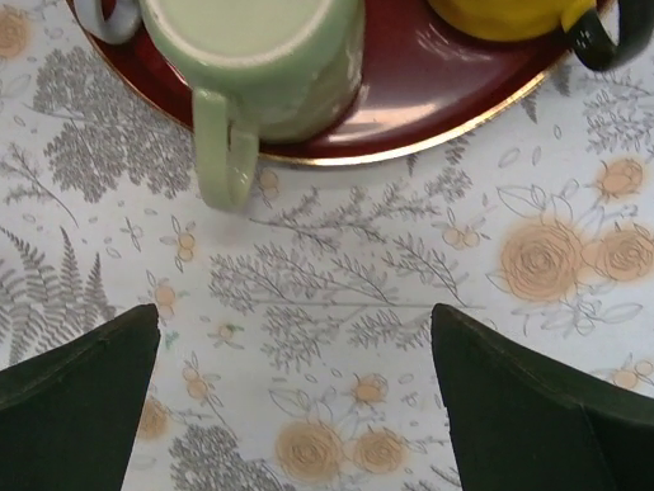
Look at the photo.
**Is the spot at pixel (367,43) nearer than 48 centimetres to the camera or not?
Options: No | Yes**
Yes

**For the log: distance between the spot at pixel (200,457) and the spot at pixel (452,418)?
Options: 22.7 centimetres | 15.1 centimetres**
22.7 centimetres

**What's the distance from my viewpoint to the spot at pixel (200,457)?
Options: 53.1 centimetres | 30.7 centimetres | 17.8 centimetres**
30.7 centimetres

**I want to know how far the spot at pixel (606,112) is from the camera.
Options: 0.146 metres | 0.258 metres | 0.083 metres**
0.258 metres

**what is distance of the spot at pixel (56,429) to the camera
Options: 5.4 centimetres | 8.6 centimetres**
8.6 centimetres

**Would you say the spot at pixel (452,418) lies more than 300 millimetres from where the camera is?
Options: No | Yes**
No

